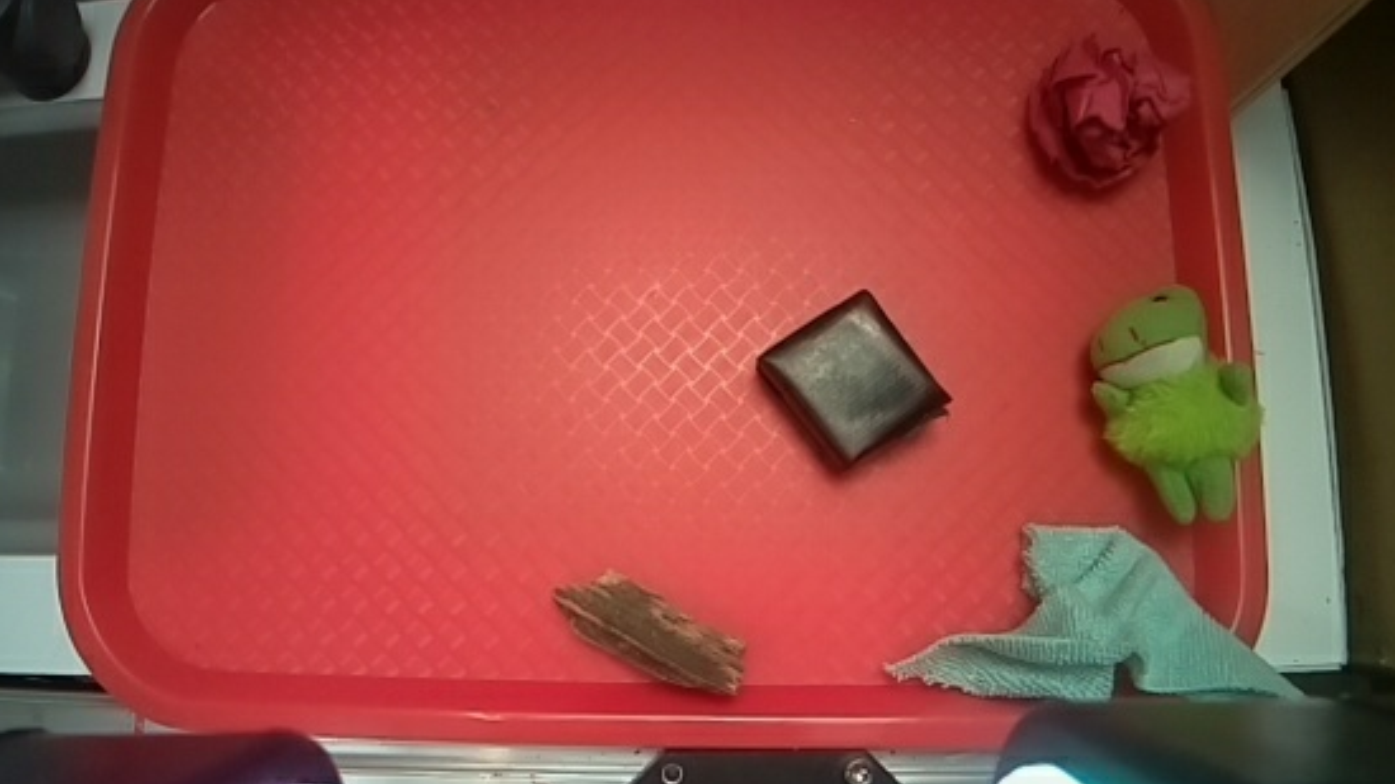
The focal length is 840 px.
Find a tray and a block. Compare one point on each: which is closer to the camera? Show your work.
Tray: pixel (381, 244), depth: about 31.4 cm
Block: pixel (853, 379), depth: about 27.7 cm
Compare the depths: 27.7 < 31.4
Answer: block
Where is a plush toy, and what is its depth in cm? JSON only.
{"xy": [1170, 397], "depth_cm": 27.1}
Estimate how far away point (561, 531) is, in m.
0.303
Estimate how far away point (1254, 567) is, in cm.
27.1
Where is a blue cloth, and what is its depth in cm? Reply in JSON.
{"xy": [1089, 638], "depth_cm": 27.6}
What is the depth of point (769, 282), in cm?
30.8
